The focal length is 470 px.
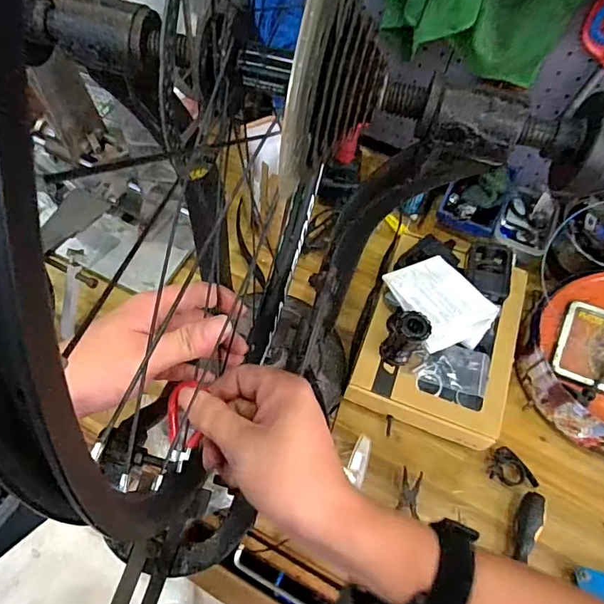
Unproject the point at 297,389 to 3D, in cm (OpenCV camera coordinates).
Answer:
(-0.5, 5.6, 28.9)

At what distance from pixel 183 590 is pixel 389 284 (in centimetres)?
106.4

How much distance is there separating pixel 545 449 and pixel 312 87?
2.243ft

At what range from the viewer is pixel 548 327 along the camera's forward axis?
2.476ft

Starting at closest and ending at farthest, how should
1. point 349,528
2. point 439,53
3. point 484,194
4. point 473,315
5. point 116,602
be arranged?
point 349,528 < point 116,602 < point 473,315 < point 439,53 < point 484,194

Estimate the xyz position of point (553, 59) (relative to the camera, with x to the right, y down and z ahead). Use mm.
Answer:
(375, -362, 770)

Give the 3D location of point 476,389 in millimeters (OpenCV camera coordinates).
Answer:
(250, 132, 700)

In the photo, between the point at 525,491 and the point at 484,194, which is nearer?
the point at 525,491

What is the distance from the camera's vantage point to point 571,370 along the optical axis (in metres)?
0.747

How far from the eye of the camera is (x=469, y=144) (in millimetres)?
302

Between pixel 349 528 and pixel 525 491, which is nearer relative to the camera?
pixel 349 528

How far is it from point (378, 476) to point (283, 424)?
46.9 centimetres

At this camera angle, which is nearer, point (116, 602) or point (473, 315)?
point (116, 602)

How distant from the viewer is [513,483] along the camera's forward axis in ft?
2.302

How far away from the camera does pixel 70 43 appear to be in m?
0.311

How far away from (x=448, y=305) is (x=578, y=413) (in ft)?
0.790

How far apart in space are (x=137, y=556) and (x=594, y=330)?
2.397 ft

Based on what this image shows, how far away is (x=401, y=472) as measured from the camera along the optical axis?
2.237 feet

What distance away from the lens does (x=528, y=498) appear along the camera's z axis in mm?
677

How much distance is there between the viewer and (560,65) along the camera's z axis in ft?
2.519

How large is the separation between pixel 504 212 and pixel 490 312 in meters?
0.326

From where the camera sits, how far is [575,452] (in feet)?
2.449

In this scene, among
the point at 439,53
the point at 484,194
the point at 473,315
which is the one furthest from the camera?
the point at 484,194
